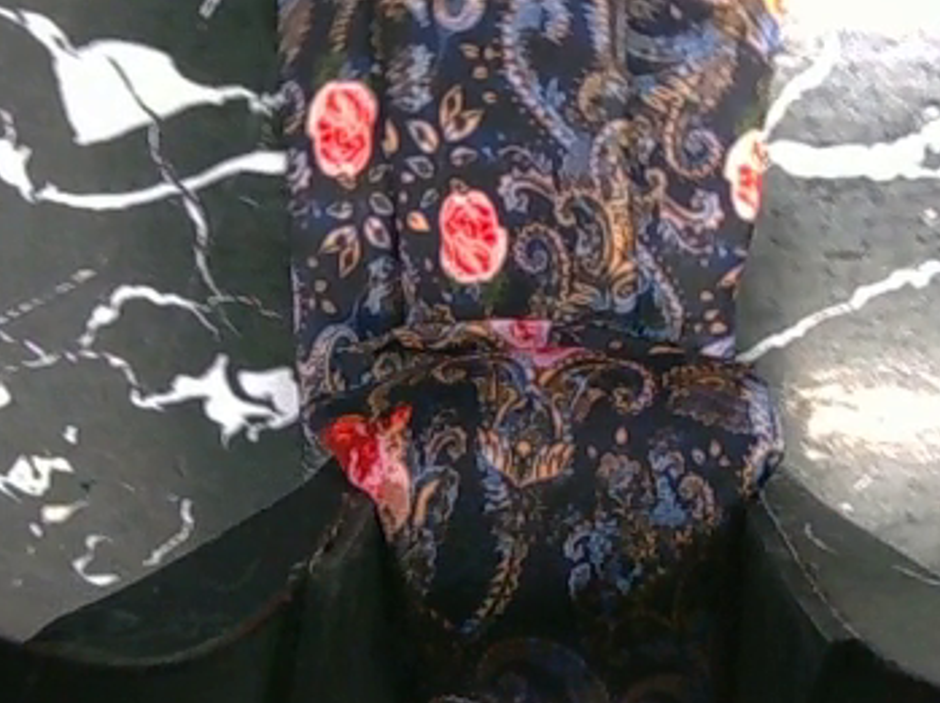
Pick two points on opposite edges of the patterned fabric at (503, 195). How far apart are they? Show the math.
Physical span ≈ 6.2 cm
Opposite edges: (289, 181), (754, 212)
Span in pixels = sqrt((754 - 289)^2 + (212 - 181)^2) = 466 px
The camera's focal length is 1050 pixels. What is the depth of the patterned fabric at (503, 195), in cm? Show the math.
Distance from the camera = focal length * physical span / span in pixels = 1050 * 6.2 / 466 = 14.0 cm
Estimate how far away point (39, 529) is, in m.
0.164
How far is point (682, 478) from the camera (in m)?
0.108
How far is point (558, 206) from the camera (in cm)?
13.6
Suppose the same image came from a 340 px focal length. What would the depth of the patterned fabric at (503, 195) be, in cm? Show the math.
Distance from the camera = focal length * physical span / span in pixels = 340 * 6.2 / 466 = 4.5 cm
